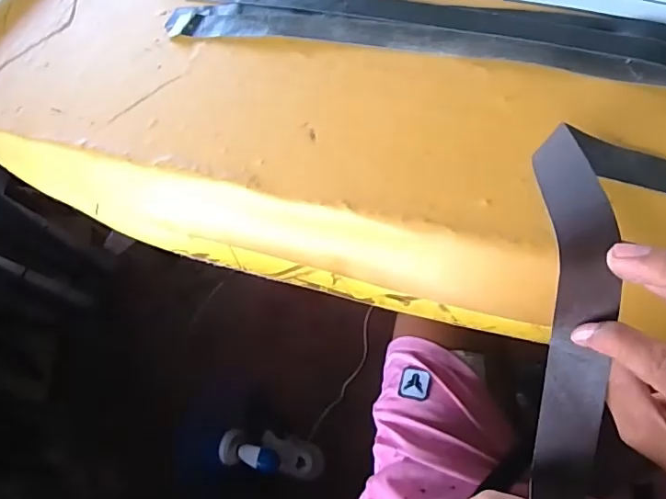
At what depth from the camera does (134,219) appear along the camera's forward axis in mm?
535

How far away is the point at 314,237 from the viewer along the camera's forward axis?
0.454 meters

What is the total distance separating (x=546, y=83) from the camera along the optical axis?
1.398 feet

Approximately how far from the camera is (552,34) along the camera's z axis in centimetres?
44.0

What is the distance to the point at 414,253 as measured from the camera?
0.423 metres

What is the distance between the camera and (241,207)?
0.475 metres

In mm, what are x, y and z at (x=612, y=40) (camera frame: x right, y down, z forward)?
(231, -186, 423)

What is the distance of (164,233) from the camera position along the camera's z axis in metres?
0.519

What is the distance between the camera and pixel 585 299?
229 millimetres

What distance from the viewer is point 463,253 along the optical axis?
40.9cm
